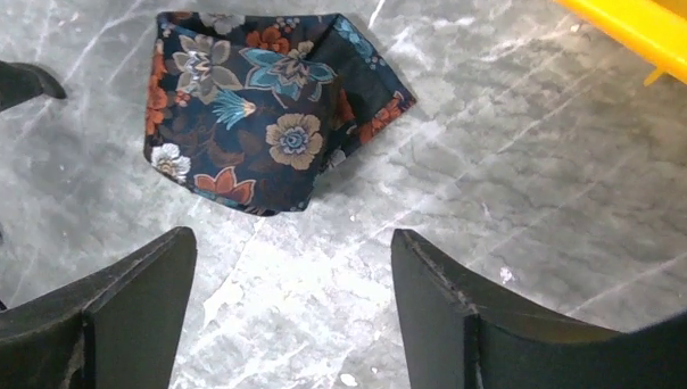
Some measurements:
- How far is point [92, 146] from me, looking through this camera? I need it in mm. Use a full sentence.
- Point [92, 146] sits 312 mm from the camera.
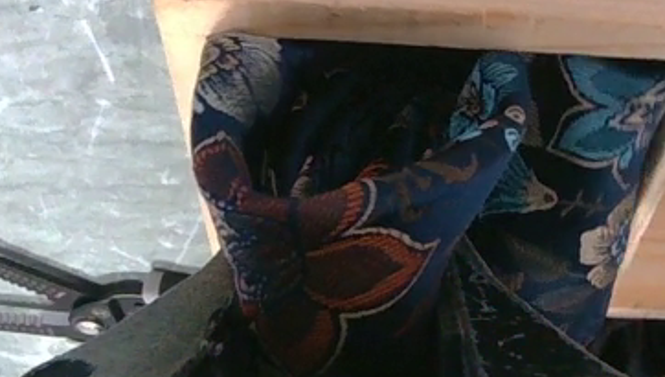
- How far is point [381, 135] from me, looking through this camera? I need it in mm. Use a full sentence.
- Point [381, 135] sits 117 mm from the camera.
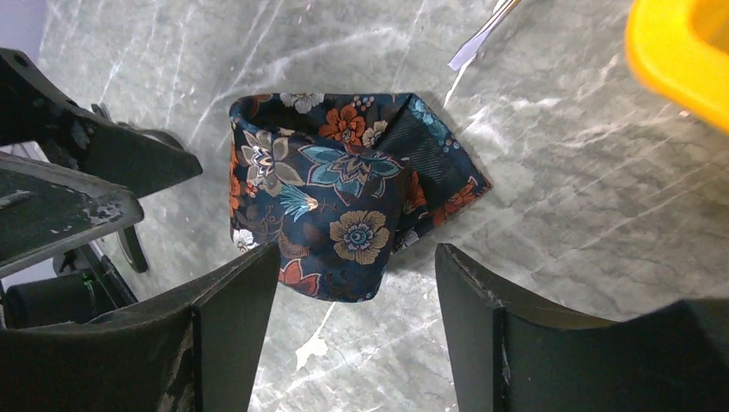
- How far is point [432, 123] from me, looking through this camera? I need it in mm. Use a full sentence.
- Point [432, 123] sits 176 mm from the camera.
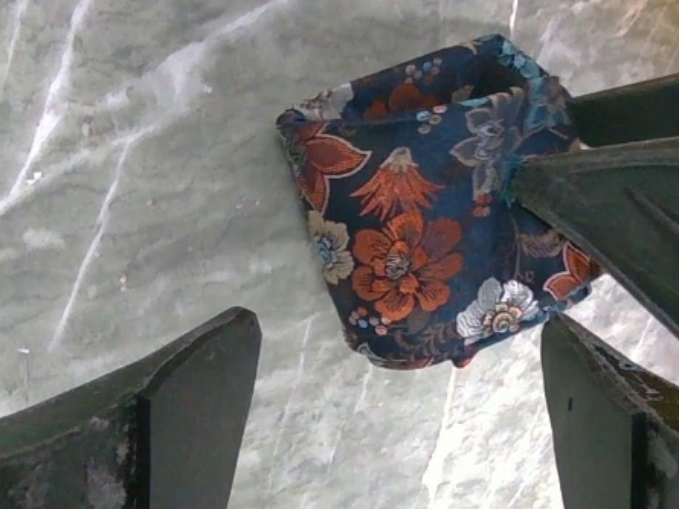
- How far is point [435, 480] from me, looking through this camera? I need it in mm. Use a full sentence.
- Point [435, 480] sits 274 mm from the camera.
